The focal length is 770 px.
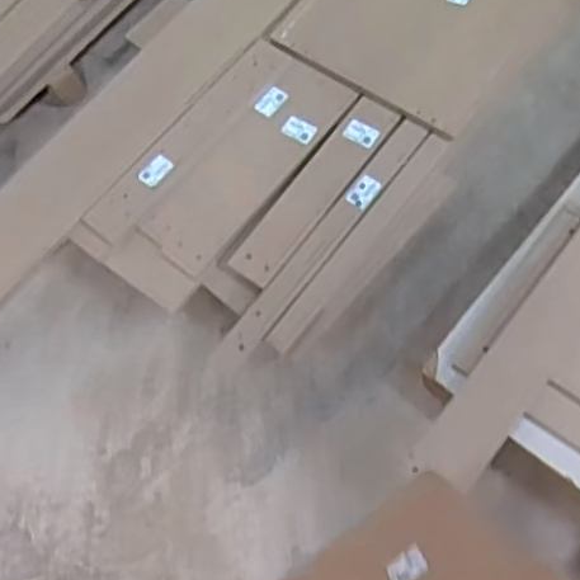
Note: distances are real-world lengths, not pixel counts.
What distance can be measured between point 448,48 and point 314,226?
445mm

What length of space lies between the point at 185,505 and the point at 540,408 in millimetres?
632

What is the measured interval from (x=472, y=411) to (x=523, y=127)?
65.8cm

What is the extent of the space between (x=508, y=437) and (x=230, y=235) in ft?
1.947

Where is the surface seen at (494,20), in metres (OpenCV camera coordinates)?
(0.394, -0.519, 1.471)

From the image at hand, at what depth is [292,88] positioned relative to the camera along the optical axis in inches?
57.78

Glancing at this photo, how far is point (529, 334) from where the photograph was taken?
1241mm

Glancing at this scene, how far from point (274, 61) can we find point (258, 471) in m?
0.773

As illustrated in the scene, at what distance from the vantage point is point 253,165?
4.669ft

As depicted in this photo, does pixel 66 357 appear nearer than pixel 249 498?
No

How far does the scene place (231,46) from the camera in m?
1.483

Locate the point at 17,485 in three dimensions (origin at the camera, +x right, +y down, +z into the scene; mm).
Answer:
(-501, 359, 1422)

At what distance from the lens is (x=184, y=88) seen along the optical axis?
1.457m

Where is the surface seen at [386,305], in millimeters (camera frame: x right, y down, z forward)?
(180, 28, 1422)

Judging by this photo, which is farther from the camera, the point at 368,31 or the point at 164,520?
the point at 368,31

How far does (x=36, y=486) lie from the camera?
4.646 feet

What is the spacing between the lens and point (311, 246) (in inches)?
53.38

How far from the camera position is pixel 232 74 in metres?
1.473

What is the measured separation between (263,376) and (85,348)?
0.356 m

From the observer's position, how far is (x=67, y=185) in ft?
4.811
